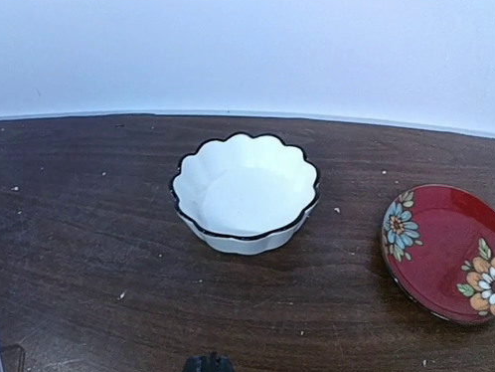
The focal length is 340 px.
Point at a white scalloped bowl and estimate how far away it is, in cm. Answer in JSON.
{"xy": [245, 192], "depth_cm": 34.8}
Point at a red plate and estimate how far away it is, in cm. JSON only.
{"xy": [448, 249], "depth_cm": 26.0}
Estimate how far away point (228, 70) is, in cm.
45.3
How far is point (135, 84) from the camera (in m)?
0.504
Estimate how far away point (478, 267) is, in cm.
23.8
